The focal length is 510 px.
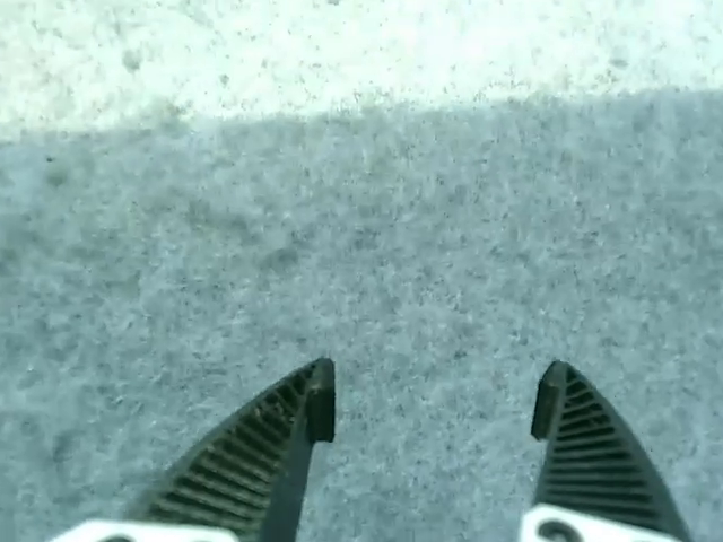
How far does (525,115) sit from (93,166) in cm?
14.8

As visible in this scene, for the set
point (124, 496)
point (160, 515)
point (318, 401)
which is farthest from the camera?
point (124, 496)

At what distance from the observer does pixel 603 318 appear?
0.16 meters

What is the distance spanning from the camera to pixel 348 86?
182mm

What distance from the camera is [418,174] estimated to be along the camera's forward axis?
0.567ft

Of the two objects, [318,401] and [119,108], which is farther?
[119,108]

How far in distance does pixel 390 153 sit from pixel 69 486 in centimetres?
13.7

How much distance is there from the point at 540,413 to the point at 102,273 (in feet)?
0.42

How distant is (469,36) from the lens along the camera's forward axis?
193 mm

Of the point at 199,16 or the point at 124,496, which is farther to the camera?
the point at 199,16

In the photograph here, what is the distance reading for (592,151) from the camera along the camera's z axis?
0.596 ft

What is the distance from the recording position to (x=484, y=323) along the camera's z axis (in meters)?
0.16

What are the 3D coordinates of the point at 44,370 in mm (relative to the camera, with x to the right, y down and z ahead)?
(-94, 28, 145)

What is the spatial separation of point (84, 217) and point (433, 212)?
11.0 cm

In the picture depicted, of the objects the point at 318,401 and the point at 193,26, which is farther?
the point at 193,26

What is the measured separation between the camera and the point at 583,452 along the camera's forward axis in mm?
91

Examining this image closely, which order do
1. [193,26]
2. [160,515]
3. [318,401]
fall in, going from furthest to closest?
[193,26], [318,401], [160,515]

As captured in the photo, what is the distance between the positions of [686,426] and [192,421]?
147 millimetres

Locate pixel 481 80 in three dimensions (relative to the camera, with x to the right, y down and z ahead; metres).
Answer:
(0.040, -0.070, 0.187)

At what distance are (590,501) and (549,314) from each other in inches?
3.45

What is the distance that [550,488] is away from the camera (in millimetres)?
85

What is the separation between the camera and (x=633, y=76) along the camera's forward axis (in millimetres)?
194

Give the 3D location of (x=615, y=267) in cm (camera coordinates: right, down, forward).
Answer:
(8.0, -0.2, 17.0)
